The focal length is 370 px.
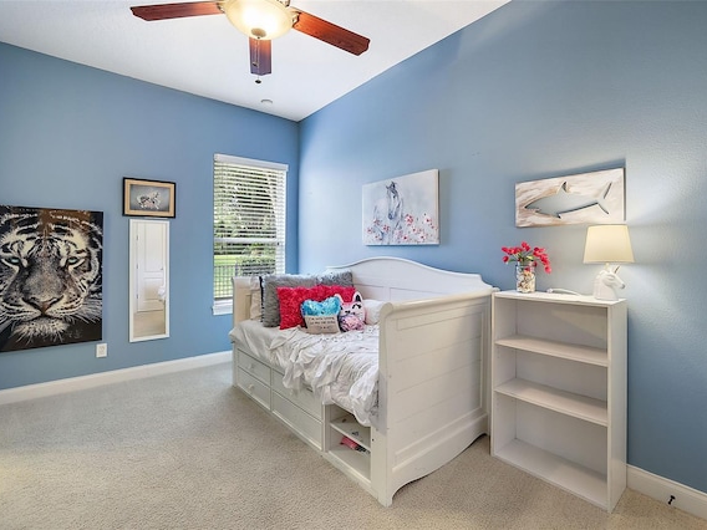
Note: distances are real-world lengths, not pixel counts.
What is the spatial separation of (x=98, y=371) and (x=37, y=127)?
2.13 metres

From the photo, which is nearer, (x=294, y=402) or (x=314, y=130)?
(x=294, y=402)

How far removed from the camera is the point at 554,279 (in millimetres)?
2170

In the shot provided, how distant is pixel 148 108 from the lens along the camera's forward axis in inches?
140

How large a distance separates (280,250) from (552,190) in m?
3.17

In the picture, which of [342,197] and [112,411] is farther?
[342,197]

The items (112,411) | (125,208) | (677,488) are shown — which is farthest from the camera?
(125,208)

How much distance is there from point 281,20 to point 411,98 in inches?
62.3

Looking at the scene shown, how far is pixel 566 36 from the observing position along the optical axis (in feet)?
6.87

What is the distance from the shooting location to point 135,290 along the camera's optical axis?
3.52m

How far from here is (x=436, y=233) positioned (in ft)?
9.33

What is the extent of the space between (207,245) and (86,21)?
203 cm

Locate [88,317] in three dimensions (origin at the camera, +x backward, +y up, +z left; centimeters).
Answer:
(-329, -47, 234)

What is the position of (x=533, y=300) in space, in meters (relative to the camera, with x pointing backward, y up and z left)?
(-2.03, -0.20, -1.01)

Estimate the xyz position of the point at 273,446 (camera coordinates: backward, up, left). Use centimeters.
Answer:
(-229, -113, 50)

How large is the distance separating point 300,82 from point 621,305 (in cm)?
317

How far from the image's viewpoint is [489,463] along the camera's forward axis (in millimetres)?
2083

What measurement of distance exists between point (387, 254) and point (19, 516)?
277 centimetres

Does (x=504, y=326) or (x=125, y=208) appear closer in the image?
(x=504, y=326)

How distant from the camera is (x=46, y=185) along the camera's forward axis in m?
3.11

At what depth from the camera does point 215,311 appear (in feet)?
13.1

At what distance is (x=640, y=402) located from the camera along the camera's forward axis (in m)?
1.84

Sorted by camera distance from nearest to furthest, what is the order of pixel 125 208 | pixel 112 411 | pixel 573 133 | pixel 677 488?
pixel 677 488 → pixel 573 133 → pixel 112 411 → pixel 125 208
